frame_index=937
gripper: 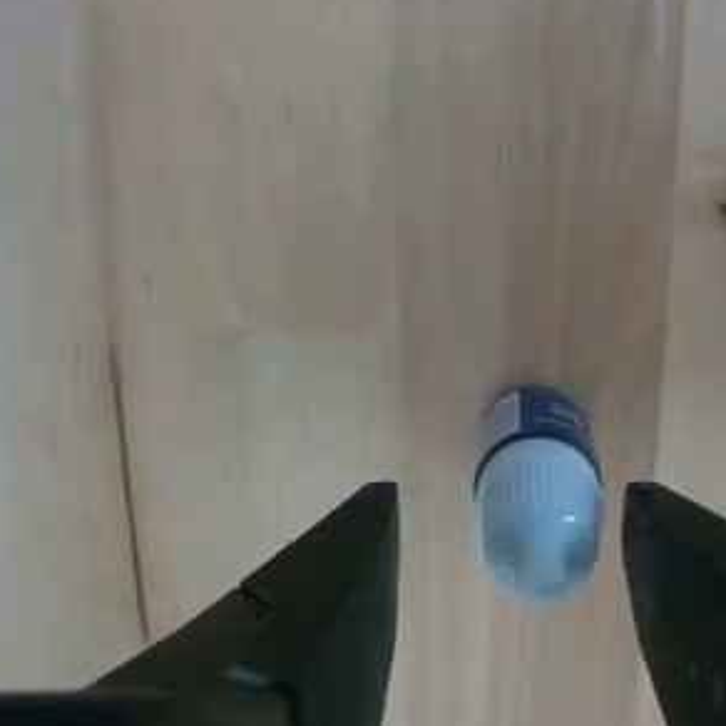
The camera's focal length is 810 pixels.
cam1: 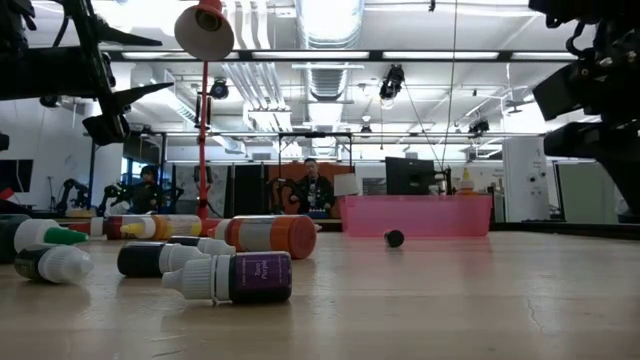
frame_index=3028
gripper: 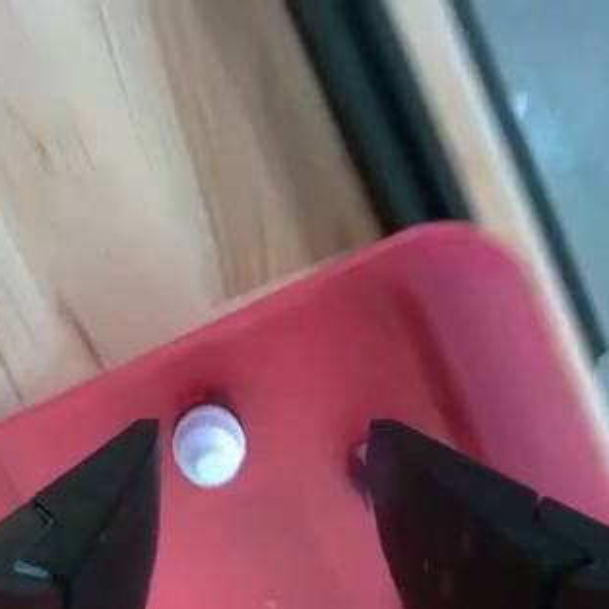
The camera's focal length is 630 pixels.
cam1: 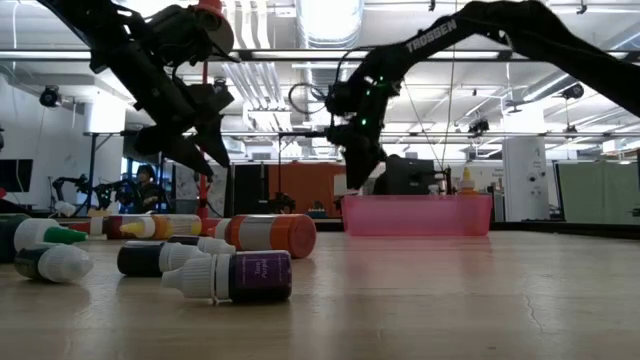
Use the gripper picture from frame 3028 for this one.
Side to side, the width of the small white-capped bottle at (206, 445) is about 0.017 m.
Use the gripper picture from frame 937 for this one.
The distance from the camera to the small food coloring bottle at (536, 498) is 0.106 m.
